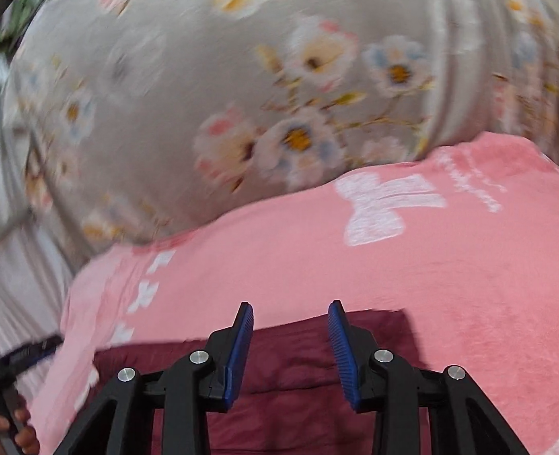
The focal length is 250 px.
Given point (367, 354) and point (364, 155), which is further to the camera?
point (364, 155)

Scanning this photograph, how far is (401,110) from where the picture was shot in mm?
516

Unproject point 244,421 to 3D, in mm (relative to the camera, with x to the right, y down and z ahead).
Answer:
(-37, 184, 184)

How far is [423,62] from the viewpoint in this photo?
42.5 cm

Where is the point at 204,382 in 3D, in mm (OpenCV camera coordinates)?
(-24, 48, 65)

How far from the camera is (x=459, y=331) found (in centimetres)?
19.4

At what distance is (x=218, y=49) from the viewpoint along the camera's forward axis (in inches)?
16.64

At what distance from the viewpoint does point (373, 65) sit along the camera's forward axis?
454 mm

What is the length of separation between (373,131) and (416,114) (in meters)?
0.13

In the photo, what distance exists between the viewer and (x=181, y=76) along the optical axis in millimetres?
448

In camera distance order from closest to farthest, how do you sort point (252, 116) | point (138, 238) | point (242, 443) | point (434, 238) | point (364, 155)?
1. point (242, 443)
2. point (434, 238)
3. point (252, 116)
4. point (364, 155)
5. point (138, 238)

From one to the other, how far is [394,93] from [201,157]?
0.49 m

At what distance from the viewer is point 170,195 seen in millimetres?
643

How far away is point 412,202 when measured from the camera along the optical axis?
43.9cm

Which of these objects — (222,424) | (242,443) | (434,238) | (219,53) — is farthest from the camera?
(219,53)

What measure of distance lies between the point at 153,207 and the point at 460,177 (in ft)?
2.69

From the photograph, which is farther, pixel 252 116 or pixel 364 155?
pixel 364 155

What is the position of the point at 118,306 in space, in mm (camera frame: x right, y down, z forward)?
(-452, 207, 560)

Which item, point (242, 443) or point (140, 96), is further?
point (140, 96)

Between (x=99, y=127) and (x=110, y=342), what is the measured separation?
1.778 ft

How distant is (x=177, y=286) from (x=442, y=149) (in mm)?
747

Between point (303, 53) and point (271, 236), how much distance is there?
1.358 feet

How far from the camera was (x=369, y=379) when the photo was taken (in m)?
0.06
